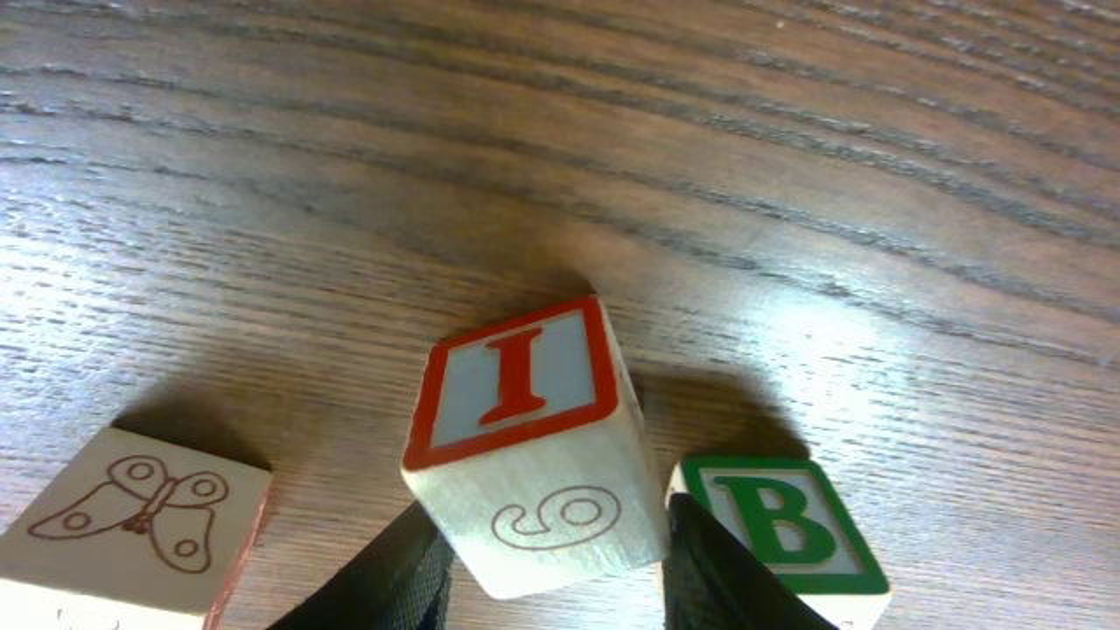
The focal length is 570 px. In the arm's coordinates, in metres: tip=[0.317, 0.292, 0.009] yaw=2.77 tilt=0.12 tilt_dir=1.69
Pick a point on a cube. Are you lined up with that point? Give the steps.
Cube: pixel (527, 469)
Spot straight below the gripper: (553, 521)
Offset right in the image: about -0.004 m
Offset up in the image: about 0.024 m
Image right, in the arm's axes = (cos(yaw), sin(yaw)) = (cos(2.77), sin(2.77)) = (-0.932, 0.363)
Image up, in the arm's axes = (-sin(yaw), cos(yaw)) = (-0.363, -0.932)
Move = offset right * image right + offset up * image up = -0.004 * (-0.932, 0.363) + 0.024 * (-0.363, -0.932) = (-0.005, -0.024) m
New position = tip + move = (0.317, 0.292) + (-0.005, -0.024) = (0.312, 0.268) m
Distance to move = sqrt((-0.005)^2 + (-0.024)^2) = 0.025 m
Lined up (within 0.02 m)? 0.025 >= 0.02, so no
